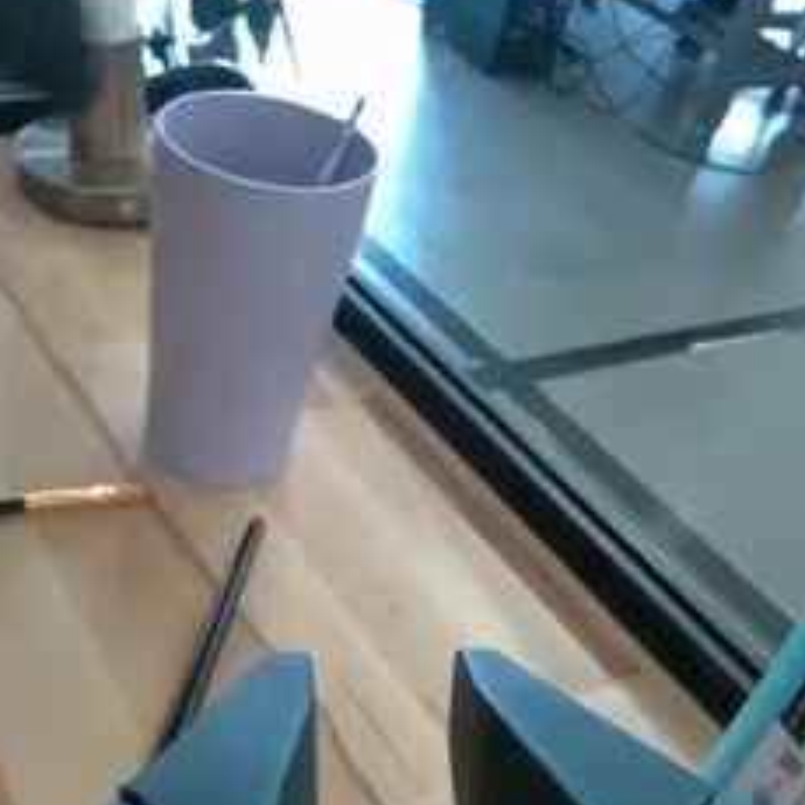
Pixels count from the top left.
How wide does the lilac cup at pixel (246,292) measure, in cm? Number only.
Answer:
6.7
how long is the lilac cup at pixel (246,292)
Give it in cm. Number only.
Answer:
14.5
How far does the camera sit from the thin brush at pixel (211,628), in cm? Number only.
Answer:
38.2
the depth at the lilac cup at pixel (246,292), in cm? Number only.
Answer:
38.2
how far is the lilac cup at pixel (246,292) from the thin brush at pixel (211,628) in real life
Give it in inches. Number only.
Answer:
4.4
